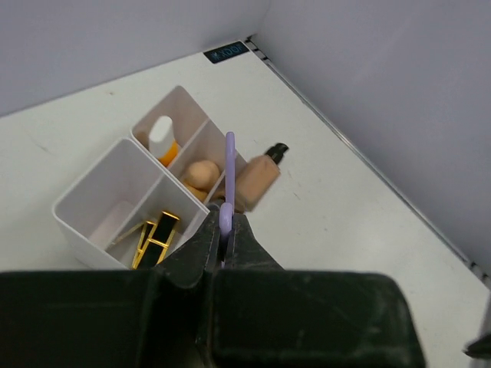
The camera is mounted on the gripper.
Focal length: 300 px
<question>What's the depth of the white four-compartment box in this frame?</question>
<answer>0.345 m</answer>
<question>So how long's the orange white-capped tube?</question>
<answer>0.049 m</answer>
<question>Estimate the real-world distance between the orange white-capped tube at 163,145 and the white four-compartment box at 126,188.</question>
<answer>0.089 m</answer>
